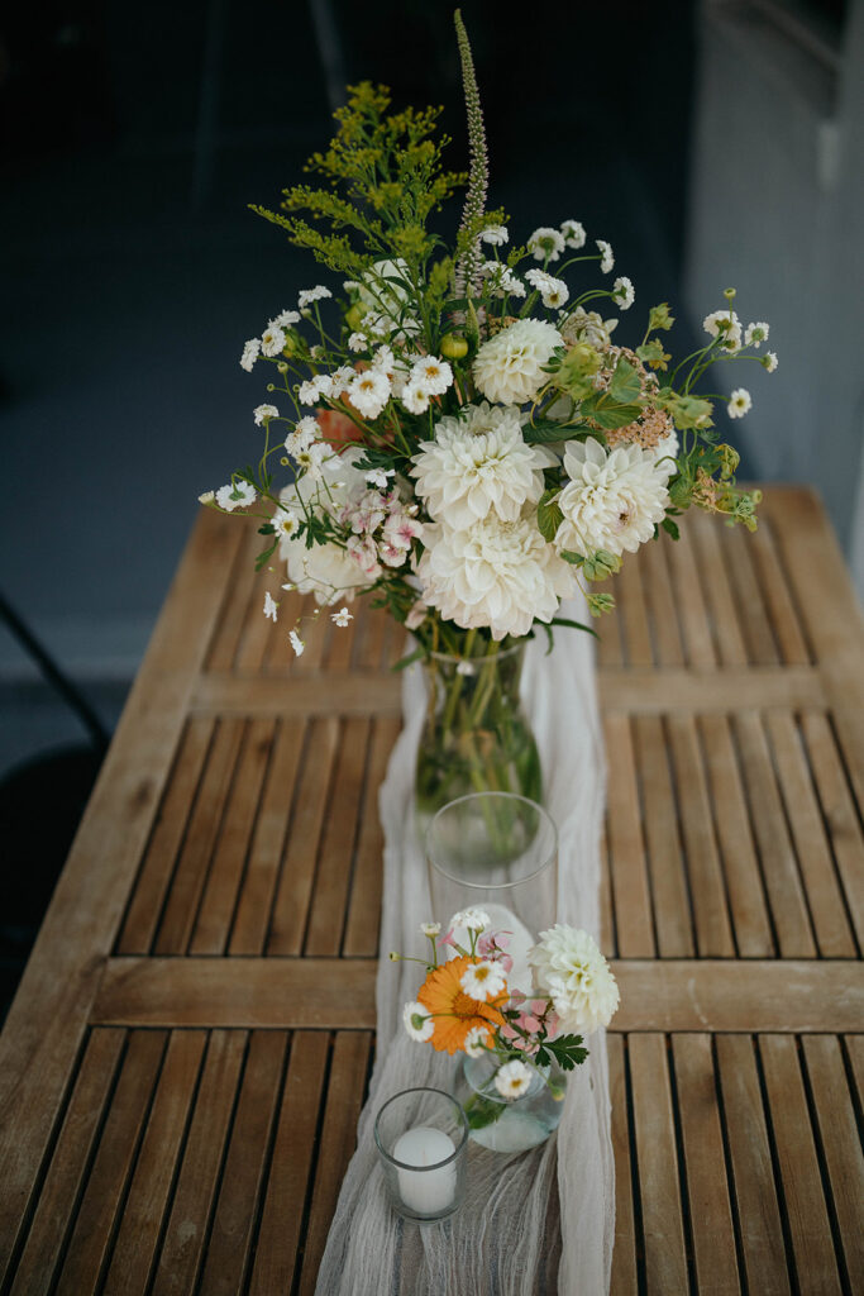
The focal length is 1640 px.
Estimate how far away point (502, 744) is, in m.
1.453
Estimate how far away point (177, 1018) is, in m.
1.396
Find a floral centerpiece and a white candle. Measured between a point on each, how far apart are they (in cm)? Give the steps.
Floral centerpiece: pixel (467, 428), depth: about 119.0 cm
White candle: pixel (426, 1180), depth: about 118.9 cm
Gap across the image: about 54.7 cm
Depth gap = 119.0 - 118.9 = 0.1 cm
Total distance = sqrt(gap across the image^2 + depth gap^2) = sqrt(54.7^2 + 0.1^2) = 54.7 cm
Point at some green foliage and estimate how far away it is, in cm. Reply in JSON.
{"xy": [372, 185], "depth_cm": 118.9}
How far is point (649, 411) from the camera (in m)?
1.185
